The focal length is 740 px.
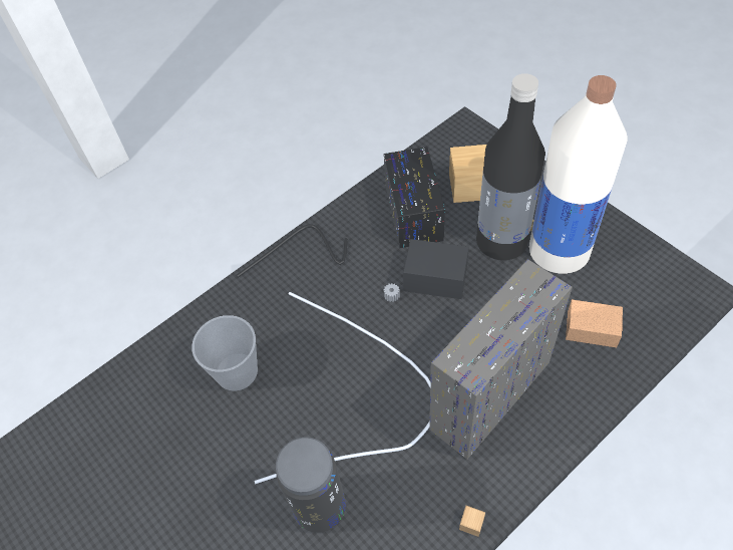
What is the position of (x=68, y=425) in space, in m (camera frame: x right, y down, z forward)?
(-0.395, 0.199, 0.971)

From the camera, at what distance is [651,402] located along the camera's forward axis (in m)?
1.740

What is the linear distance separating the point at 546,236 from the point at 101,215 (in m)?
1.565

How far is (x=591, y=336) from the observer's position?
977 mm

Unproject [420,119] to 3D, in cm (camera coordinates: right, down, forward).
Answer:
(17.0, -48.8, 231.6)

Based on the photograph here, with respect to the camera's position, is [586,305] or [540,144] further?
[586,305]

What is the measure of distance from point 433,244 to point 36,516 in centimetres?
62.3

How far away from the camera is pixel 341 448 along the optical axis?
93.1 cm

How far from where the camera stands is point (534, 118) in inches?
90.03

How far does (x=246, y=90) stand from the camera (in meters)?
2.445

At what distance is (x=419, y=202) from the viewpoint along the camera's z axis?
1.051 meters

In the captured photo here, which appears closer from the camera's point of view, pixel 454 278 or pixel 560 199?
pixel 560 199

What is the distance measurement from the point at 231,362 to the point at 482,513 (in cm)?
38.6

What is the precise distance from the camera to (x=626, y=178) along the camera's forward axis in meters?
2.130

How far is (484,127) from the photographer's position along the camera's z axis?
1230 mm

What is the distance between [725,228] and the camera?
2.009m

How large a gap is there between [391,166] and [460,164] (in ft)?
0.347

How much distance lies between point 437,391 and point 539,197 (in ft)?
1.054

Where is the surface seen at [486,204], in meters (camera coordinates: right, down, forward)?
(0.163, -0.096, 0.999)

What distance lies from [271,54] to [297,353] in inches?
69.96
